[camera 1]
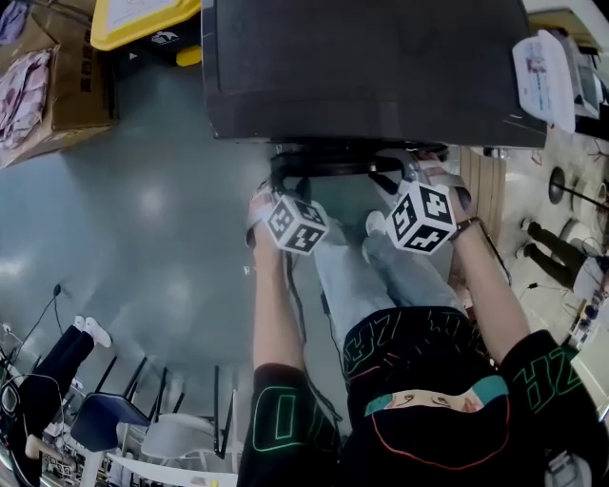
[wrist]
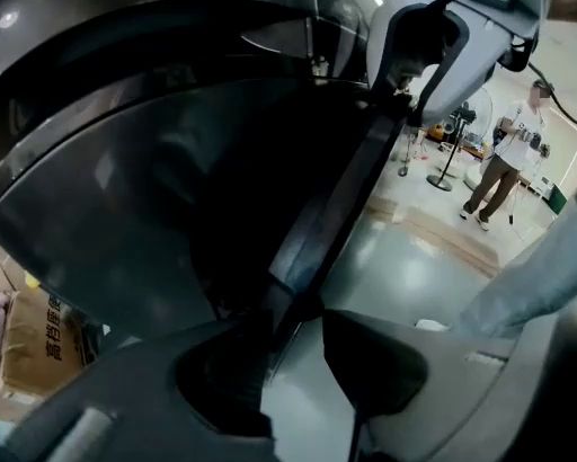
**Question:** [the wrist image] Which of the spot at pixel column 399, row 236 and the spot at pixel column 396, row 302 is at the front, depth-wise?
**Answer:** spot at pixel column 396, row 302

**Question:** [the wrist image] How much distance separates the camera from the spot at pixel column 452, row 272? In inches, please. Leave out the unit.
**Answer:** 28.3

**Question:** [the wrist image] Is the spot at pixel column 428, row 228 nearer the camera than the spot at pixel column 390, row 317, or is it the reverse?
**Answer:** spot at pixel column 390, row 317

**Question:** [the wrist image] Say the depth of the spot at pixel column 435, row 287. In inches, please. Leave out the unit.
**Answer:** 26.1

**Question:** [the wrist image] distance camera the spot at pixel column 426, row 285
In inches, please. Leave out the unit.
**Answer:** 26.6

